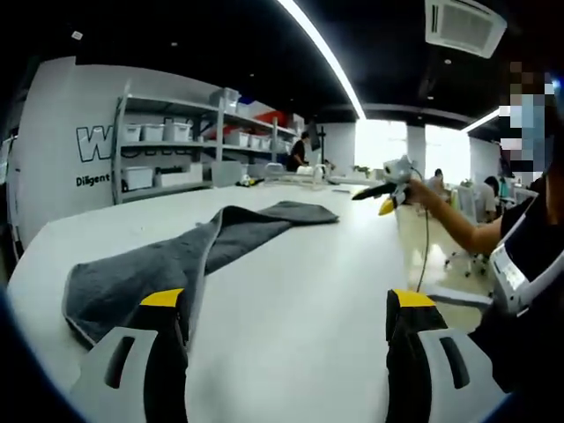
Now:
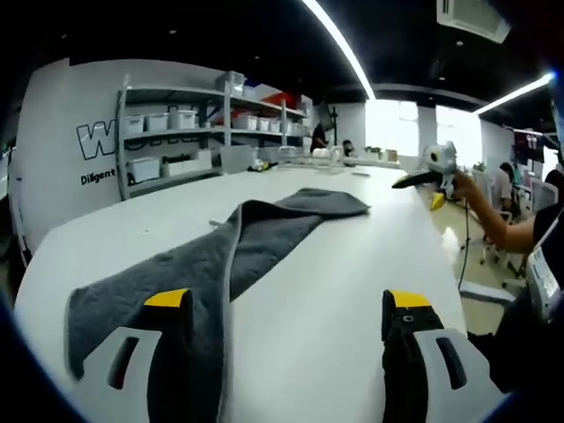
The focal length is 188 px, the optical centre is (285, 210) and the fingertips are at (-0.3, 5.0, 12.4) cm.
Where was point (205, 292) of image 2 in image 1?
[185, 266]
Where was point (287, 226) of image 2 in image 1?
[260, 228]
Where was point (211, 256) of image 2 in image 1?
[193, 242]
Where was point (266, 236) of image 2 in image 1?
[241, 233]
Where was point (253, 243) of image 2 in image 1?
[229, 238]
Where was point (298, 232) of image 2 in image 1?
[267, 232]
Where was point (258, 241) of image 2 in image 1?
[233, 237]
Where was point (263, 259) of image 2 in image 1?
[235, 249]
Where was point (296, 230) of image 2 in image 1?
[266, 230]
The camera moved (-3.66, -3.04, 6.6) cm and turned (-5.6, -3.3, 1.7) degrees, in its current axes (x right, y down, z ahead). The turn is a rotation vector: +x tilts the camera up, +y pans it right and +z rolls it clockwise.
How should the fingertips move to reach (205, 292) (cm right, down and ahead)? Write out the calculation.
Same point in image 1: (185, 266)
Lens distortion: noticeable, but triangulation still works here
Without the rotation = (185, 266) rotated by (5.6, 3.3, -1.7) degrees = (202, 248)
Disparity in y = 248 − 292 = -44 px
Pixels from centre = 248 − 210 = 38 px
Depth = (focal length × move down − pixels from centre × move ahead) / disparity = (188 × (-3.04) − 38 × 6.6) / (-44) = (-571.52 − 250.8) / (-44) = -822.32 / (-44) = 18.7 cm
Right of the camera ≈ -9.2 cm
Down from the camera ≈ 9.4 cm
From the fingertips = (right, down, depth) − fingertips = (-9.2, 9.4, 18.7) − (-0.3, 5.0, 12.4) = (-8.9, 4.4, 6.3) cm
Between the fingers? no
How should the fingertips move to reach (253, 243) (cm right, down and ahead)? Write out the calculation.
Same point in image 1: (229, 238)
Lens distortion: small
Without the rotation = (229, 238) rotated by (5.6, 3.3, -1.7) degrees = (242, 221)
Disparity in y = 221 − 243 = -22 px
Pixels from centre = 221 − 210 = 11 px
Depth = (focal length × move down − pixels from centre × move ahead) / disparity = (188 × (-3.04) − 11 × 6.6) / (-22) = (-571.52 − 72.6) / (-22) = -644.12 / (-22) = 29.3 cm
Right of the camera ≈ -5.2 cm
Down from the camera ≈ 5.2 cm
From the fingertips = (right, down, depth) − fingertips = (-5.2, 5.2, 29.3) − (-0.3, 5.0, 12.4) = (-4.9, 0.2, 16.9) cm
Between the fingers? no
